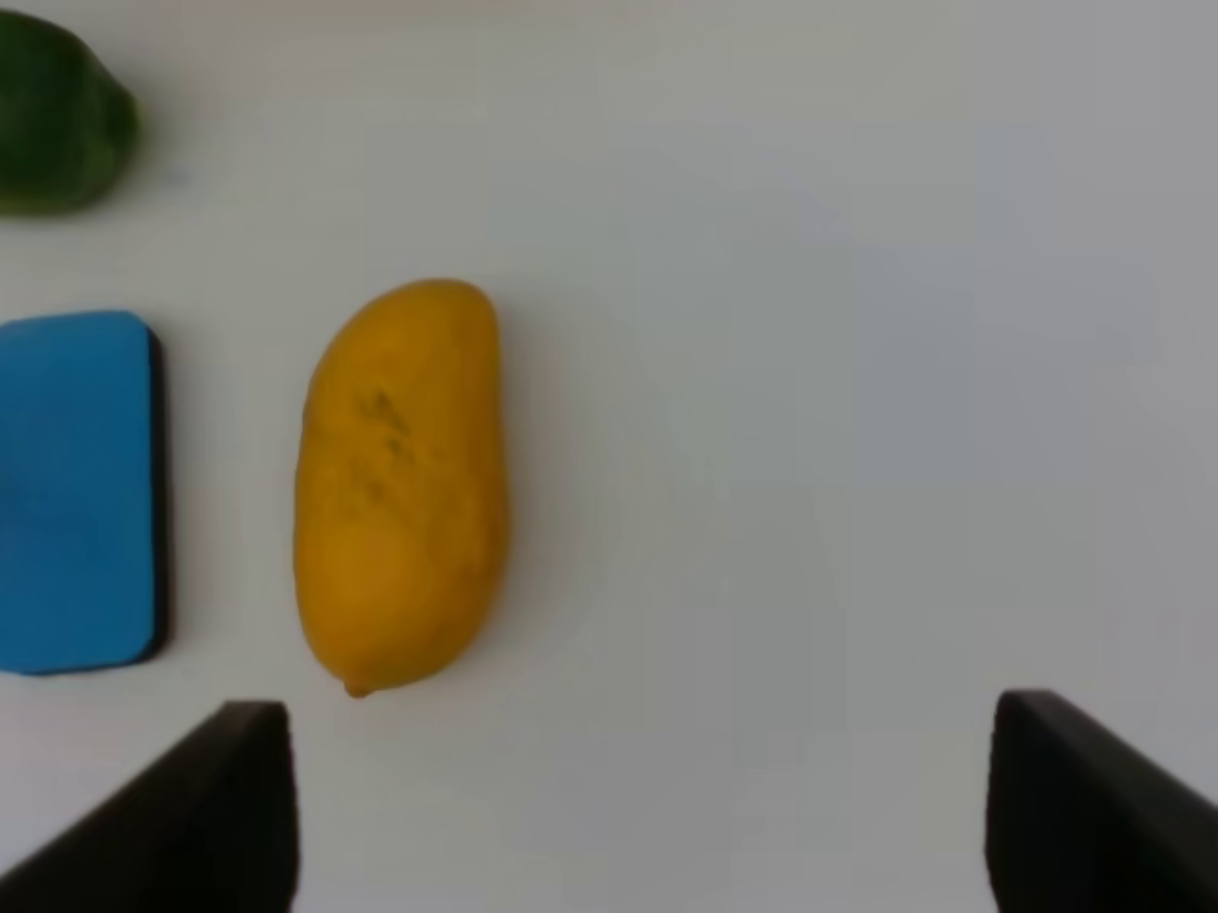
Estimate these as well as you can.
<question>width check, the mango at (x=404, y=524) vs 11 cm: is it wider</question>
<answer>No</answer>
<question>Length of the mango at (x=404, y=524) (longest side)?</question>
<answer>11.6 cm</answer>
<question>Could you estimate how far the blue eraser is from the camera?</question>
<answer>35.5 cm</answer>
